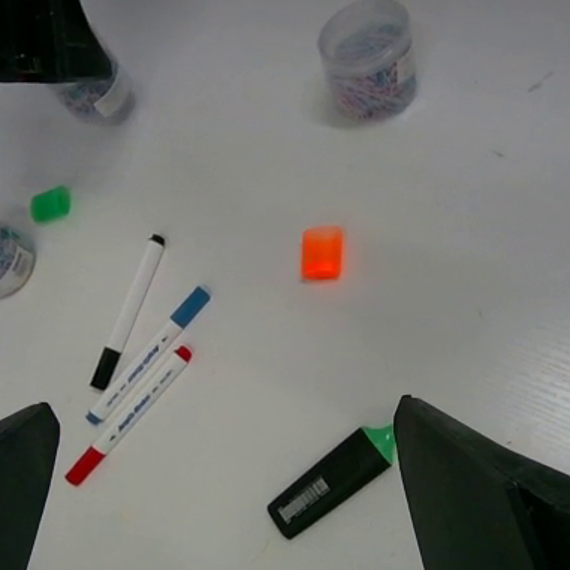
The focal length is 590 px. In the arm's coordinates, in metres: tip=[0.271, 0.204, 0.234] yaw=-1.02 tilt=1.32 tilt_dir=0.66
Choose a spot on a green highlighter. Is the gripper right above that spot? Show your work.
Green highlighter: pixel (353, 464)
Going straight down, the gripper lands at: (386, 515)
Offset right in the picture ≈ -0.012 m
Offset up in the picture ≈ 0.026 m
Picture right, in the arm's axes = (cos(yaw), sin(yaw)) = (cos(-1.02), sin(-1.02)) = (0.523, -0.852)
Picture up, in the arm's axes = (-sin(yaw), cos(yaw)) = (0.852, 0.523)
Move = offset right * picture right + offset up * picture up = -0.012 * (0.523, -0.852) + 0.026 * (0.852, 0.523) = (0.016, 0.024) m
Goal = tip + move = (0.271, 0.204) + (0.016, 0.024) = (0.287, 0.228) m
Length of the move = sqrt(0.016^2 + 0.024^2) = 0.029 m
Lined up (within 0.02 m)? 0.029 >= 0.02, so no
